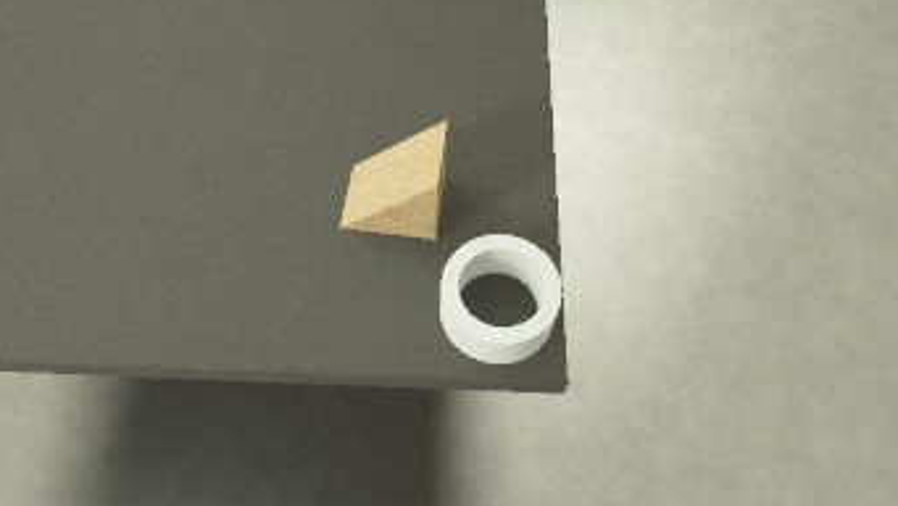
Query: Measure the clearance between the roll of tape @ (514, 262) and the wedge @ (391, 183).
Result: 4.0cm
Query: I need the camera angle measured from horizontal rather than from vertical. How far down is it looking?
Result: 62 deg
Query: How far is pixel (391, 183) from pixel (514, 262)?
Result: 13.7cm
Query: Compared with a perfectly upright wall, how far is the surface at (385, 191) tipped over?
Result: 45 deg
